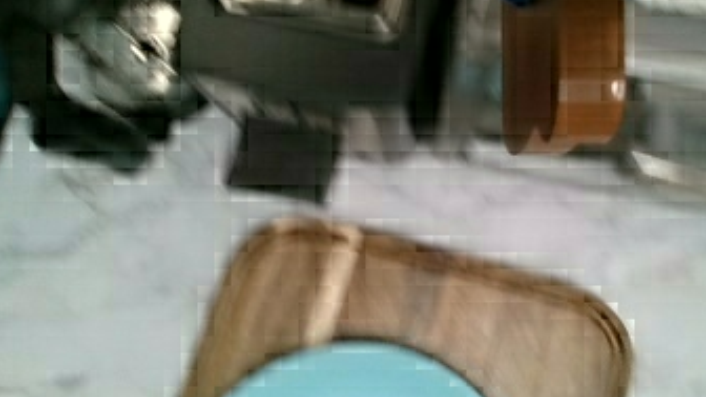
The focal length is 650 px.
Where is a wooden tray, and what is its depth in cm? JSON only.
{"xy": [326, 282], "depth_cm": 48.5}
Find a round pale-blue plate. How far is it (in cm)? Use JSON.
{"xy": [347, 381], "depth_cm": 46.2}
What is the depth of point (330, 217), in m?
0.505
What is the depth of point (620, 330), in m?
0.479
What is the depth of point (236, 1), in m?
0.348
